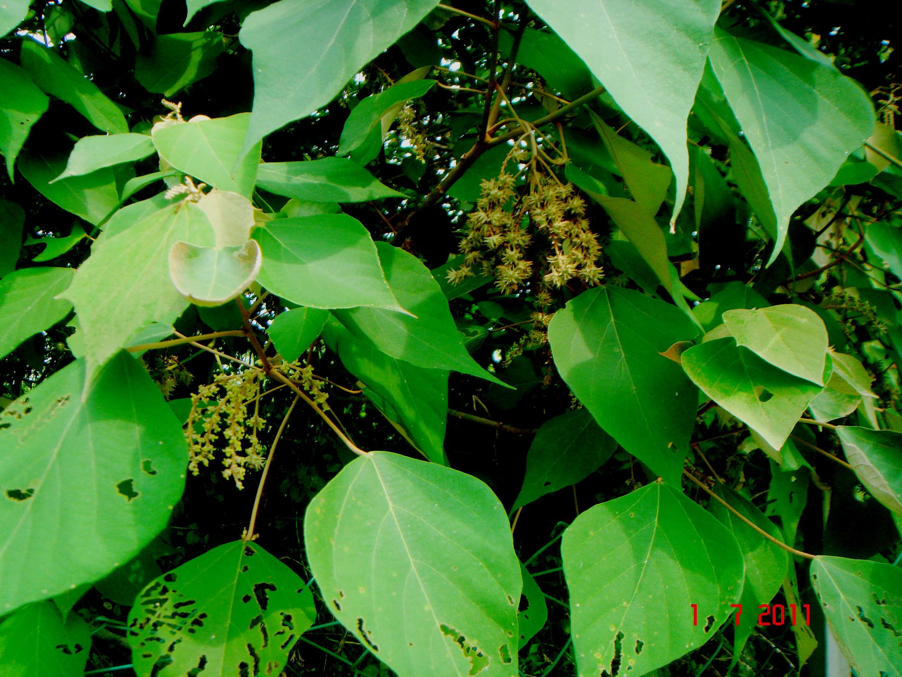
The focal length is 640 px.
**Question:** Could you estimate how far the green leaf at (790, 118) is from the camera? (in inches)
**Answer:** 12.2 in.

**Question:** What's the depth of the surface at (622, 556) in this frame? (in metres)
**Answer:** 0.339 m.

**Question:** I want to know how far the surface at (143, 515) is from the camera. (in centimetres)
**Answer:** 27.5 cm.

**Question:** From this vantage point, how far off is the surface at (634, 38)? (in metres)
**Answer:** 0.235 m.

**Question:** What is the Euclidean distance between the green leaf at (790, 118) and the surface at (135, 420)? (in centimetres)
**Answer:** 33.8 cm.

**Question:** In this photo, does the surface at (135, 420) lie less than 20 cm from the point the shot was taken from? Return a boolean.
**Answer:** False

